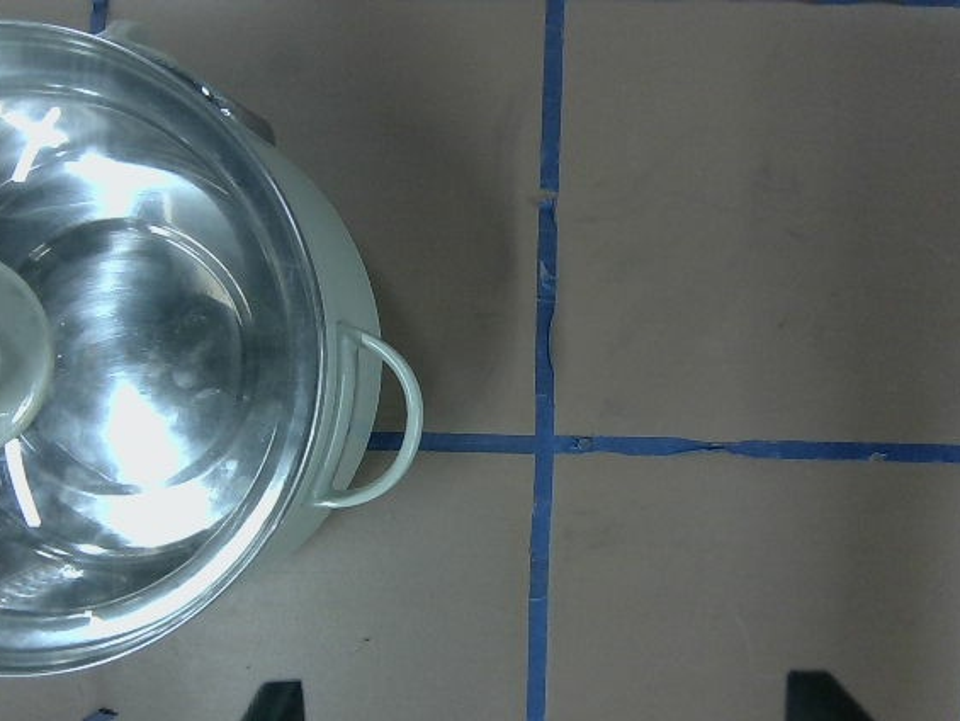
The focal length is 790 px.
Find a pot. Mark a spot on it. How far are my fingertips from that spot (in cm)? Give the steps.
Where the fingertips would meet: pixel (540, 698), depth: about 16.0 cm
Pot: pixel (162, 356), depth: about 36.5 cm
Ahead = object depth - fingertip depth = 36.5 - 16.0 = 20.5 cm
Right of the fingertips: about -16.2 cm
Down from the fingertips: about -8.2 cm
Distance = sqrt(ahead^2 + right^2 + down^2) = sqrt(20.5^2 + (-16.2)^2 + (-8.2)^2) = 27.4 cm
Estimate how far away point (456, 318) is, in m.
0.42
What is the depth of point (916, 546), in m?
0.41
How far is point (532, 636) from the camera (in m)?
0.42
